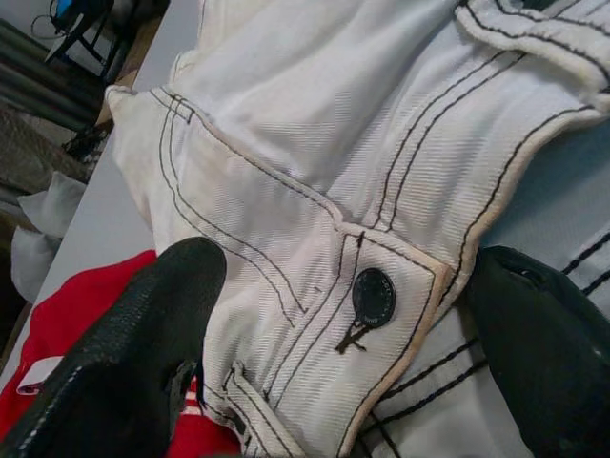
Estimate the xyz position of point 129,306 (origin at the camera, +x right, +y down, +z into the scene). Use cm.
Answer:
(-3.0, 1.3, 6.4)

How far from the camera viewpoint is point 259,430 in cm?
10.4

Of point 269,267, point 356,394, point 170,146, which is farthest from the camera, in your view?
point 170,146

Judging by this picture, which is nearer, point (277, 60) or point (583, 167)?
point (583, 167)

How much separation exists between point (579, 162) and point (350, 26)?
7.2 centimetres

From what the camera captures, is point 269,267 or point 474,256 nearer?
point 474,256

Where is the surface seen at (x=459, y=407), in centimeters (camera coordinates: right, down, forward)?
(3.7, 4.2, 9.1)

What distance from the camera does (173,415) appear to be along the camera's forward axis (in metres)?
0.07

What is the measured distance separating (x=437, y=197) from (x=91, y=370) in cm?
7.7

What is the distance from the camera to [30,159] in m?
0.94

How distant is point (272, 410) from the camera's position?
0.351 ft

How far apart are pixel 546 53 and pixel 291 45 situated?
0.255ft

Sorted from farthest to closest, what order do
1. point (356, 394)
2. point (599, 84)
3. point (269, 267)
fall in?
point (269, 267) → point (356, 394) → point (599, 84)

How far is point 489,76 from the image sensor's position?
0.09 m

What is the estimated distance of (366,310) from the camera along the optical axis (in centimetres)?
10.1

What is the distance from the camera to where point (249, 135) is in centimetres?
13.0

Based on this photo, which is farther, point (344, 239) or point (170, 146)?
point (170, 146)

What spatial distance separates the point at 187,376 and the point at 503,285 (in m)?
0.07

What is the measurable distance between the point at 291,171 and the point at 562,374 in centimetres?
8.7

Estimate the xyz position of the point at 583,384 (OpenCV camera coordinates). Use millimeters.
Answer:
(44, 24, 60)

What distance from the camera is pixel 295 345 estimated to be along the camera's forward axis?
0.364 feet

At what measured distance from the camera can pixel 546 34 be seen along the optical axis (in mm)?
83

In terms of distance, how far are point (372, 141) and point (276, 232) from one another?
40mm
